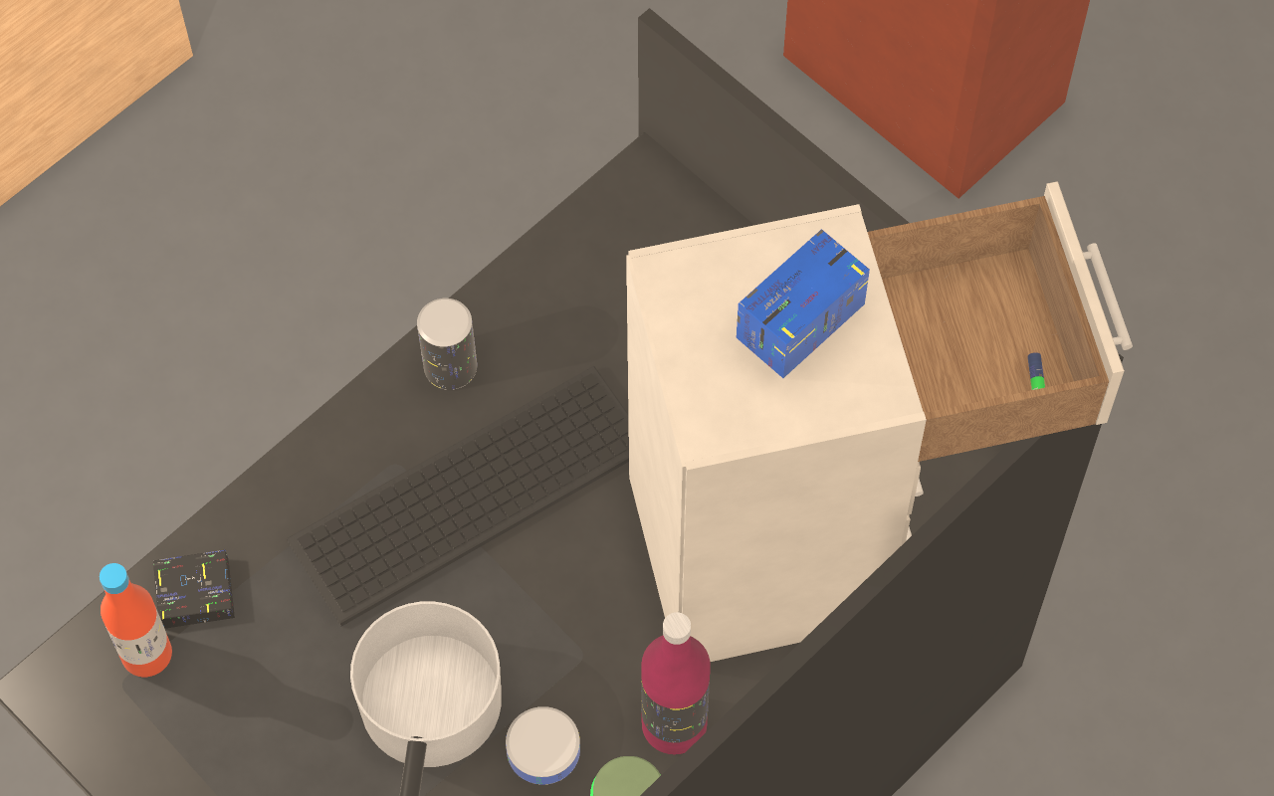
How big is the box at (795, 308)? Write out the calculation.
Physical size ~ 14.1 cm
Opposite edges: (750, 350), (853, 256)
Size in the image = sqrt((853 - 750)**2 + (350 - 256)**2) = 139 px
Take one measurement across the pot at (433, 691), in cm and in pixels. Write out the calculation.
Physical size ~ 18.9 cm
Opposite edges: (391, 610), (466, 756)
Size in the image = sqrt((466 - 391)**2 + (756 - 610)**2) = 164 px
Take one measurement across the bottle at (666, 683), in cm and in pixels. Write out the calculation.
Physical size ~ 7.4 cm
Opposite edges: (641, 683), (709, 683)
Size in the image = 709 - 641 = 68 px
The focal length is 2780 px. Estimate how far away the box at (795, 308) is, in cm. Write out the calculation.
Depth = focal length * physical size / size in the image = 2780 * 14.1 / 139 = 282.0 cm
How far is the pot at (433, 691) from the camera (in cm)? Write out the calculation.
Depth = focal length * physical size / size in the image = 2780 * 18.9 / 164 = 320.4 cm
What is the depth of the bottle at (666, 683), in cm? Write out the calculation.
Depth = focal length * physical size / size in the image = 2780 * 7.4 / 68 = 302.5 cm
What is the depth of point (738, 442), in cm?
279.0
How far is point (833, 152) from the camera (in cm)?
429.1
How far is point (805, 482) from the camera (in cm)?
286.8
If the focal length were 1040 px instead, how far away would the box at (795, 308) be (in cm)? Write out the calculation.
Depth = focal length * physical size / size in the image = 1040 * 14.1 / 139 = 105.5 cm
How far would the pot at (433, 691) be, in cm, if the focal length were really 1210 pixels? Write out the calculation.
Depth = focal length * physical size / size in the image = 1210 * 18.9 / 164 = 139.4 cm
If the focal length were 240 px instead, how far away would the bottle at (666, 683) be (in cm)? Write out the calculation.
Depth = focal length * physical size / size in the image = 240 * 7.4 / 68 = 26.1 cm
